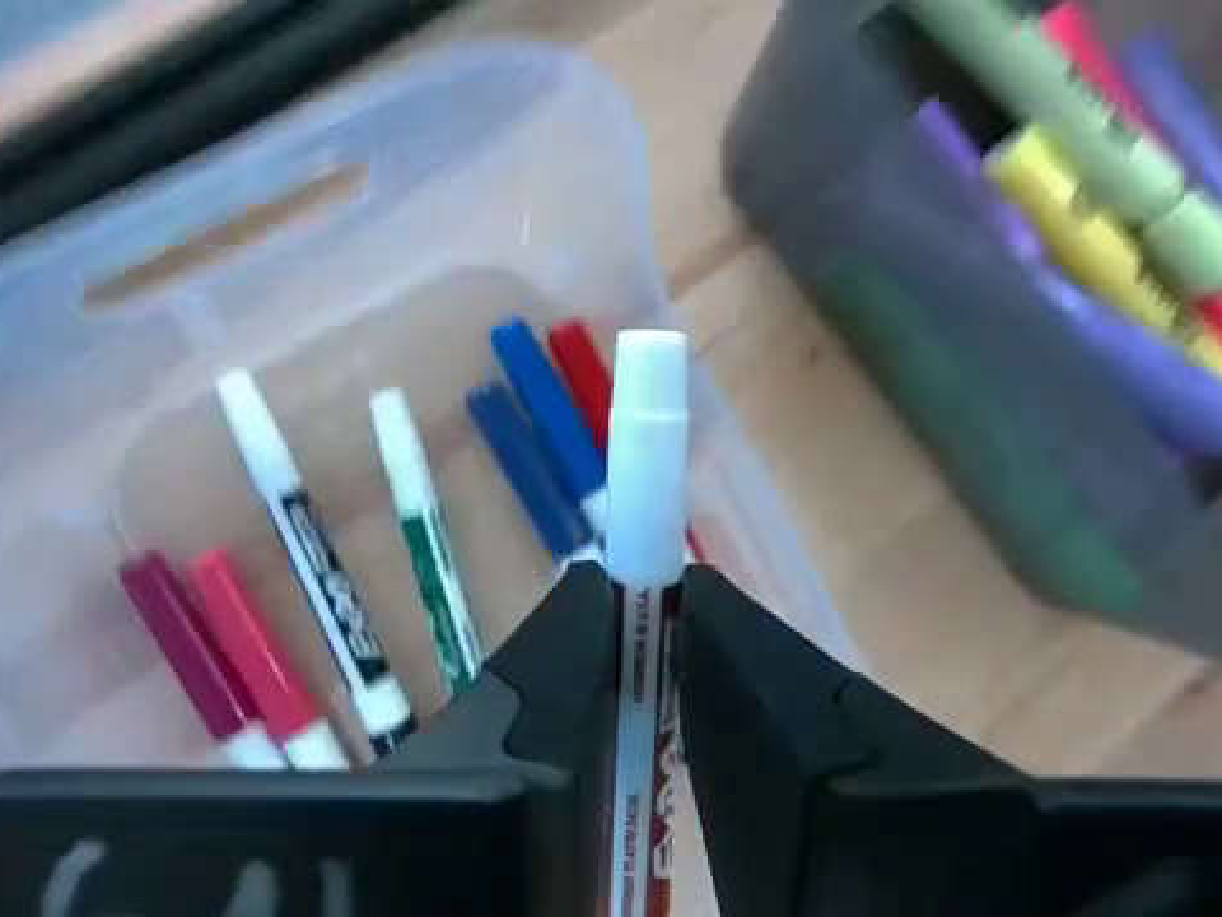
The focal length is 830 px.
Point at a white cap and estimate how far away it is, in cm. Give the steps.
Pixel: (650, 434)
Opposite edges: (645, 587), (650, 330)
Size in the image = sqrt((650 - 645)^2 + (587 - 330)^2) = 257 px
Physical size ≈ 3.0 cm
Depth = focal length * physical size / size in the image = 830 * 3.0 / 257 = 9.7 cm
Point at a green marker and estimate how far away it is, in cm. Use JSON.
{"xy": [411, 482], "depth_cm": 20.0}
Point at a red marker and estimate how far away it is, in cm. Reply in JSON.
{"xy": [299, 724], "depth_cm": 18.5}
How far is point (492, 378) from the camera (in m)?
0.206
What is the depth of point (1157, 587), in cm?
19.8
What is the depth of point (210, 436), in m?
0.196
